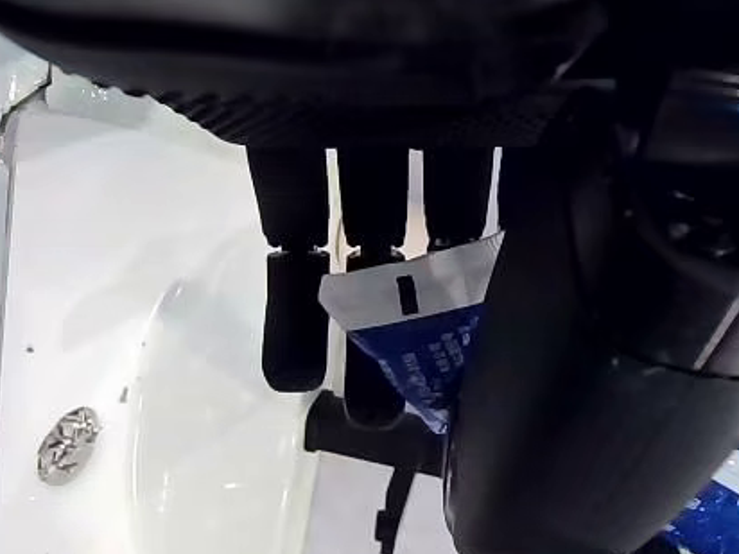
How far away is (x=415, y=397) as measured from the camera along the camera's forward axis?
119 millimetres

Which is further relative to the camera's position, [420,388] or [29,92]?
[29,92]

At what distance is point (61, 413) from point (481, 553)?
0.423 metres

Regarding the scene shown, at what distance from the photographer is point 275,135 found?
86mm

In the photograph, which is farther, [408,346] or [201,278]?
[201,278]

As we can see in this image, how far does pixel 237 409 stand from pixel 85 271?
171 millimetres

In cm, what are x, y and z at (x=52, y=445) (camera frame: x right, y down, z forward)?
(-21.7, 12.0, 42.5)

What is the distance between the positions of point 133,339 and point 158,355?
1.04 inches

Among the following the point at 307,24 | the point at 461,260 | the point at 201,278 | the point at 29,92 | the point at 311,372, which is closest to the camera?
the point at 307,24

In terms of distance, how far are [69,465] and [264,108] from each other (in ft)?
1.478

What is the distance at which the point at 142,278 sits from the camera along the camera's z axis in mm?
464

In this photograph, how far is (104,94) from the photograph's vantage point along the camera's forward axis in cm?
22.3

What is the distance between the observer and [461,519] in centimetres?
7.6

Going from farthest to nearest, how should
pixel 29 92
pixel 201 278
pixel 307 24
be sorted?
pixel 201 278
pixel 29 92
pixel 307 24

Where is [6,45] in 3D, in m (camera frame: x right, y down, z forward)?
(-0.100, -0.064, 0.181)

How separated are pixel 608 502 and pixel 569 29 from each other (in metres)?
0.048

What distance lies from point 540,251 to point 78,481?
1.614ft

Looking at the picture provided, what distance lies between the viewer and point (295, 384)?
0.142 meters

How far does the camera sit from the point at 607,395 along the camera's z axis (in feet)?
0.156

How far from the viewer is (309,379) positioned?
0.464ft

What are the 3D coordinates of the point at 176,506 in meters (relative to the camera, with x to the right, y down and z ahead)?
(-0.166, 0.204, 0.513)

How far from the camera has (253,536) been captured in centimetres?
51.7
